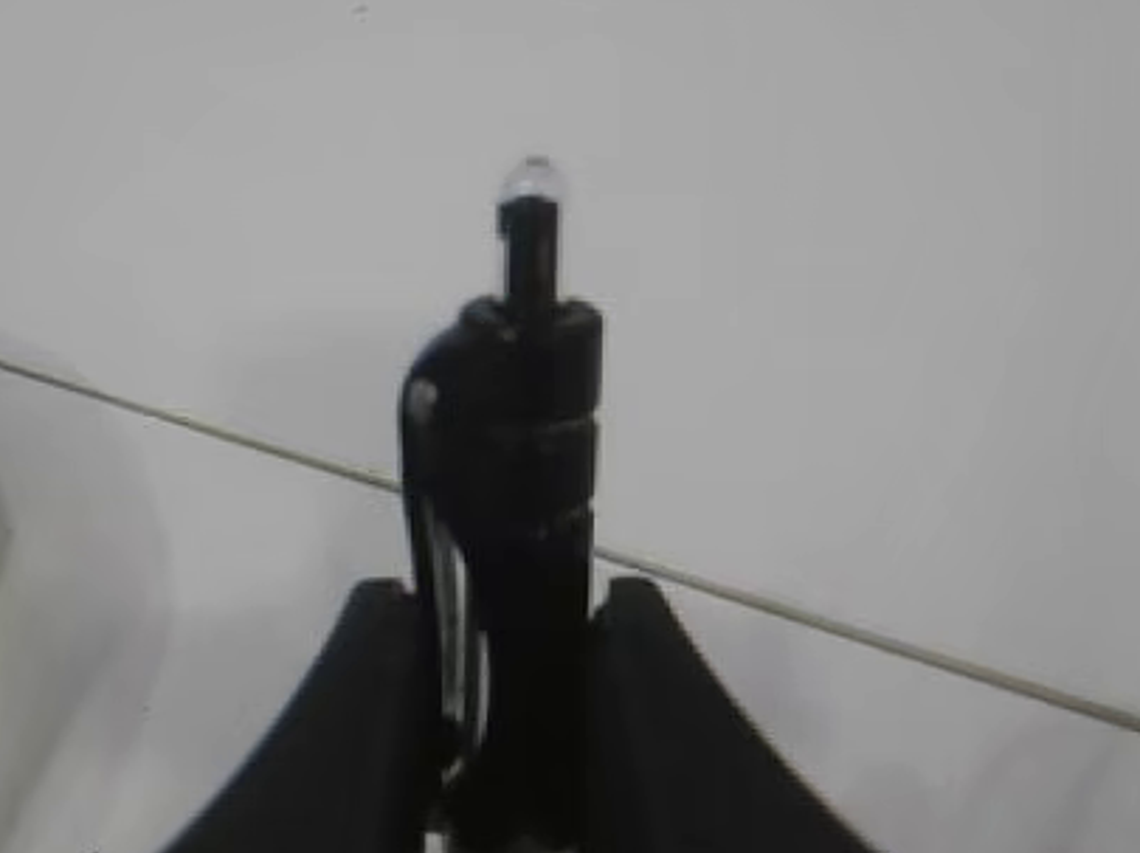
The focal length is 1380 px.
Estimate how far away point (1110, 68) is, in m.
0.45
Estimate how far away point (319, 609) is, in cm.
34.0
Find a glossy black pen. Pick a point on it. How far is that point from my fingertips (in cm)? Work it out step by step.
Where the fingertips would meet: at (496, 618), depth ~ 12.1 cm
Glossy black pen: at (505, 527), depth ~ 10.4 cm
Ahead = object depth - fingertip depth = 10.4 - 12.1 = -1.7 cm
Right of the fingertips ~ 0.1 cm
Down from the fingertips ~ -1.0 cm
Distance = sqrt(ahead**2 + right**2 + down**2) = sqrt((-1.7)**2 + 0.1**2 + (-1.0)**2) = 2.0 cm
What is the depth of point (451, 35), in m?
0.47
